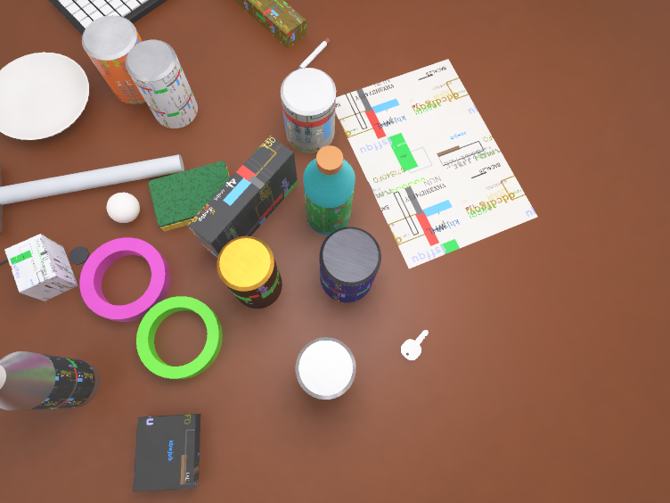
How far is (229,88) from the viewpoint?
0.76 metres

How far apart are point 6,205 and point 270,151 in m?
0.40

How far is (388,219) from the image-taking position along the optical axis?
2.298 feet

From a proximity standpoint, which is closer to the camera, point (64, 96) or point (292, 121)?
point (292, 121)

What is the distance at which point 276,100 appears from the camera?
75.4cm

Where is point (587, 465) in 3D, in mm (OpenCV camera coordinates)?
(321, 272, 610)

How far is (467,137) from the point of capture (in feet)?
2.44

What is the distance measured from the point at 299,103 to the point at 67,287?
0.40 meters

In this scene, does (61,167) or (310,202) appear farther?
(61,167)

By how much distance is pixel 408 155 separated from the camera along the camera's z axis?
2.399 feet

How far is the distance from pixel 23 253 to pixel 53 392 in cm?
19.8

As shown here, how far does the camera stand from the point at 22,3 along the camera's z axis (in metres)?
0.80

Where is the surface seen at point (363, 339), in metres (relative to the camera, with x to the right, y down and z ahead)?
(0.039, 0.119, 0.650)

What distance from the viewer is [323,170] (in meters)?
0.54

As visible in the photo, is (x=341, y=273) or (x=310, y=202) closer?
(x=341, y=273)

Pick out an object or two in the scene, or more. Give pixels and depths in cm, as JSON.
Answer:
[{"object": "coin", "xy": [78, 255], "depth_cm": 67.2}, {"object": "ball", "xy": [123, 207], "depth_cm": 65.4}, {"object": "can", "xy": [325, 368], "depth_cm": 51.9}]

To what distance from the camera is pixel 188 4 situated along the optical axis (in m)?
0.80

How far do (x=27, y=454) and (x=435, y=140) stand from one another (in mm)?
698
